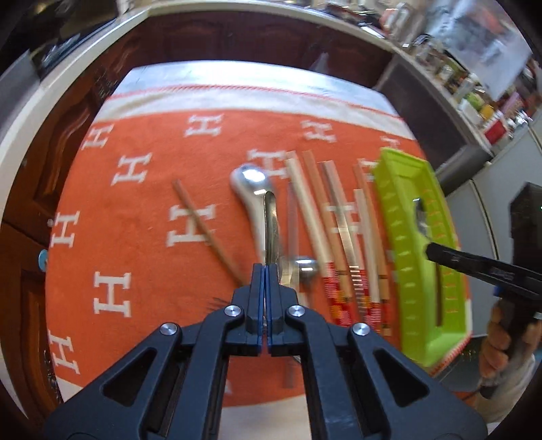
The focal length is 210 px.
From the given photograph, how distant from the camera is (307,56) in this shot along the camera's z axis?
2.364 ft

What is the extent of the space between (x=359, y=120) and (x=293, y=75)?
0.574 ft

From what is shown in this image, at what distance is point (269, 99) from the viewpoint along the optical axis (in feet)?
1.05

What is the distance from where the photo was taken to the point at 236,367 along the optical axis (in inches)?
6.01

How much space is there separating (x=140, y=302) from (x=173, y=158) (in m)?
0.17

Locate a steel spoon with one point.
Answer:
[271, 230]

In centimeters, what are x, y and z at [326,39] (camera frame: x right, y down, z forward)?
(26.2, -74.9, 64.1)

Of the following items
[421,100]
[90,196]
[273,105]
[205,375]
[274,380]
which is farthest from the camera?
[421,100]

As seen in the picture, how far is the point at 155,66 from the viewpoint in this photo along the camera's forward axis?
33.6 cm

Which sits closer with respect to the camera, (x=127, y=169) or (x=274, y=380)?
(x=274, y=380)

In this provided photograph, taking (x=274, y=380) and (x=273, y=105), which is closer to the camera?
(x=274, y=380)

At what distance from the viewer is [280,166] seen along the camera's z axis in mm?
258

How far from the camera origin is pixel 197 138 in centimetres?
25.4

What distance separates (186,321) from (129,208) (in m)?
0.14

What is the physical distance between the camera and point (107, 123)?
0.24 m

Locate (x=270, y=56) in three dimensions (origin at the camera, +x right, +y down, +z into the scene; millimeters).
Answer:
(23, -672, 712)

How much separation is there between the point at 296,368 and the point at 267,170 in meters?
0.23

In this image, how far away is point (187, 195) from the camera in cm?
21.8
